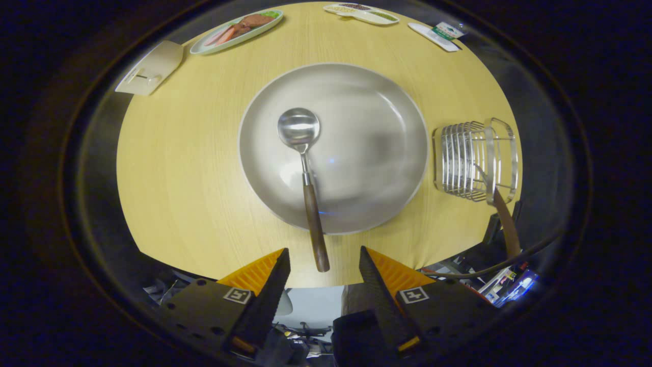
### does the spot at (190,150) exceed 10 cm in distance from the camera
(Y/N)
Y

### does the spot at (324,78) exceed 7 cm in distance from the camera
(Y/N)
Y

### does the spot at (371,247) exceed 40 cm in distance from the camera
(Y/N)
N

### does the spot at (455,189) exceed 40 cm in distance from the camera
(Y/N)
N

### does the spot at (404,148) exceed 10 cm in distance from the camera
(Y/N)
Y

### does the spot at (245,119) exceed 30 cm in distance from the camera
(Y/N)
N

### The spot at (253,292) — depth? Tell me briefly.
I'd estimate 6.6 cm.

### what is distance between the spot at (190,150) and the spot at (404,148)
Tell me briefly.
Roughly 29.1 cm in a straight line.

